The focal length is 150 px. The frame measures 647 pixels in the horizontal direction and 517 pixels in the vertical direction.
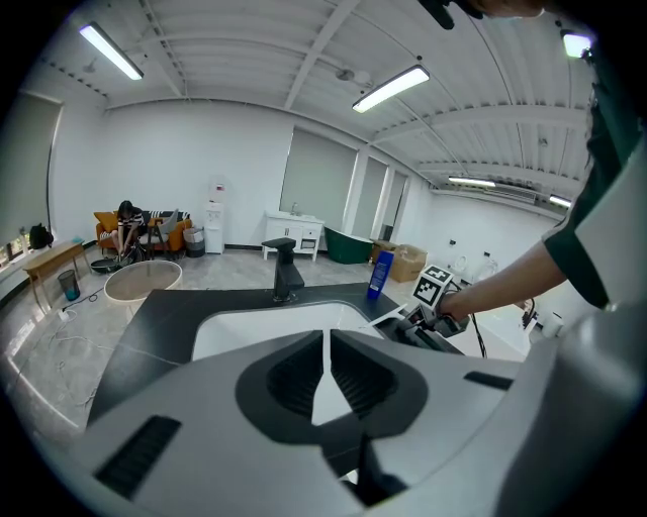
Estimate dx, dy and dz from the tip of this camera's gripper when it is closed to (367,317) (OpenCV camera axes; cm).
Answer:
(11.9, 12.5, 32.0)

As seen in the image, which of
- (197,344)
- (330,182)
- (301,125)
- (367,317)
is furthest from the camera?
(330,182)

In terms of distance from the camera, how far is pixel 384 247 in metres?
3.140

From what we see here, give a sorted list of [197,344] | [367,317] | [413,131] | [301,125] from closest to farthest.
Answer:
1. [197,344]
2. [367,317]
3. [413,131]
4. [301,125]

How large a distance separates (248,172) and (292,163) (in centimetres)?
82.1

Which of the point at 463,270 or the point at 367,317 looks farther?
the point at 463,270

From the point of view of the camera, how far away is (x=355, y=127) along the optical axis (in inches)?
94.99

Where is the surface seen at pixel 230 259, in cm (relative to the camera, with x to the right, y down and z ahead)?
(-149.3, 1.6, 220.5)

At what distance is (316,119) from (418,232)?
4.410 m

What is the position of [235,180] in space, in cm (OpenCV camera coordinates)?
(-150.3, -130.7, 217.7)

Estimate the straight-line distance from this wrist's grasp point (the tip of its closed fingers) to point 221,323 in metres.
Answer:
0.348

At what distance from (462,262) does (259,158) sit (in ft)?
17.425

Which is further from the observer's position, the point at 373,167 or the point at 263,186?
the point at 373,167

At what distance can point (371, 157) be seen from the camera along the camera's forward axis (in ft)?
10.010

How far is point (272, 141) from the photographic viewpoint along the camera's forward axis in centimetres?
218.7

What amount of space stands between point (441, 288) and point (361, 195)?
138.07 inches

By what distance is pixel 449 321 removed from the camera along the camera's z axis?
0.259m

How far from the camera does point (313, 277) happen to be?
2.259 m

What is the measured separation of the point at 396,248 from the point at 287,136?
304.9 centimetres

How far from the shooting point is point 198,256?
1.981m

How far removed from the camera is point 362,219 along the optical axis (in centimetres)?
362.3

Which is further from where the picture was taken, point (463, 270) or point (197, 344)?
point (463, 270)

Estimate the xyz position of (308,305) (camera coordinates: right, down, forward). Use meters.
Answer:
(-0.047, 0.140, 0.434)

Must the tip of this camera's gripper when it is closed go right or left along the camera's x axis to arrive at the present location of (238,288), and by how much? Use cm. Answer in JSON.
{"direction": "left", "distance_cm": 100.1}

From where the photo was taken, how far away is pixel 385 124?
6.978ft

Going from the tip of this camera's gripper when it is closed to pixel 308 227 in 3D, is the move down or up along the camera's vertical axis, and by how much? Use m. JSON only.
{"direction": "up", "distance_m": 0.578}

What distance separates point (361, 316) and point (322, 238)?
2.838m
